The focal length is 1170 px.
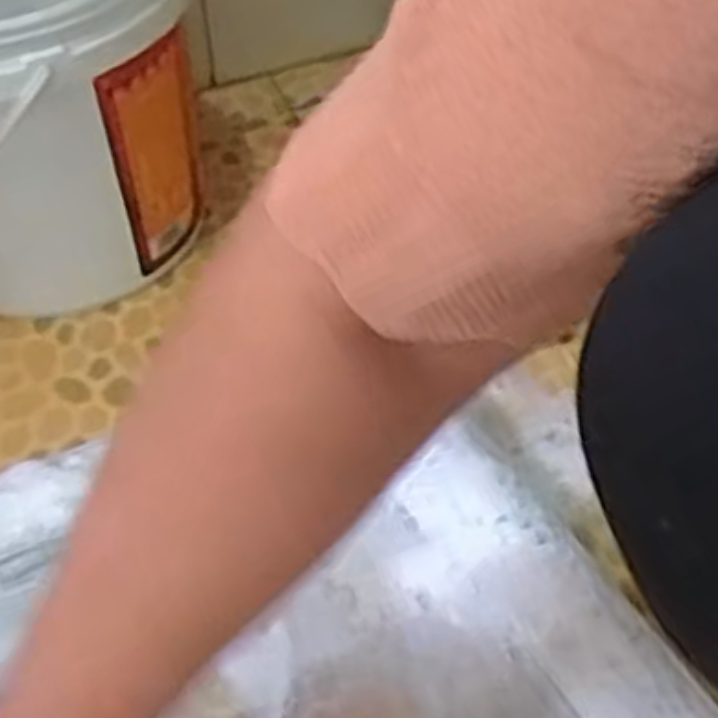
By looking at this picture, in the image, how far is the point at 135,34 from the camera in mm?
617

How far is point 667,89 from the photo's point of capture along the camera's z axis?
0.208 meters

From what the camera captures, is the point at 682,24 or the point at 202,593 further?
the point at 202,593

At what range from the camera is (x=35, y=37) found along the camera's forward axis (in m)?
0.576

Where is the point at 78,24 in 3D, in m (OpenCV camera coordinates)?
(-0.142, -0.170, 0.583)

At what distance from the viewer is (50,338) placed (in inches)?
27.33

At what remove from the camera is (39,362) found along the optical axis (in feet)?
2.240

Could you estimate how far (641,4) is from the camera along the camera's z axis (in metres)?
0.202

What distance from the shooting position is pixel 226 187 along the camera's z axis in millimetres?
791

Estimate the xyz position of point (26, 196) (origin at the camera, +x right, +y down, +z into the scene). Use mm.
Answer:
(-180, -88, 623)

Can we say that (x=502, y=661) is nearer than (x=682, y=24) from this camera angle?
No

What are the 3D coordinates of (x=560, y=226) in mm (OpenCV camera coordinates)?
(40, -27, 240)

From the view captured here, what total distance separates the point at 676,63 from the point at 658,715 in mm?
349

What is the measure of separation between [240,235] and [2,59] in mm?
342

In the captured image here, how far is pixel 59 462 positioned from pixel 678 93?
435mm

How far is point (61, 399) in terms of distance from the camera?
0.662 meters

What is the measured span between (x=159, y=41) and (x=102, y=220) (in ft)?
0.356

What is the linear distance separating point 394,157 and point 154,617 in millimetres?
147

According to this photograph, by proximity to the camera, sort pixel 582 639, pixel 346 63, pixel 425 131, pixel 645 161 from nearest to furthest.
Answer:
1. pixel 645 161
2. pixel 425 131
3. pixel 582 639
4. pixel 346 63

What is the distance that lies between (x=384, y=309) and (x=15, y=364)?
462 millimetres

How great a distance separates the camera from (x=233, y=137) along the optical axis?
0.836 m

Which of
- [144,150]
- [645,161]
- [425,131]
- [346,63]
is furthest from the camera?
[346,63]

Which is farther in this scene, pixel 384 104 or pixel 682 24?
pixel 384 104
